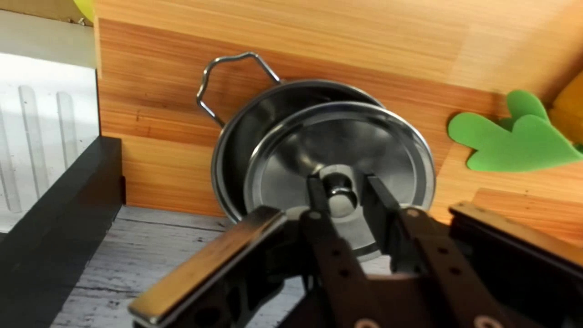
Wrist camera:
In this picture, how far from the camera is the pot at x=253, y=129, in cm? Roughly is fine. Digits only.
17

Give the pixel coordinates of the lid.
x=340, y=137

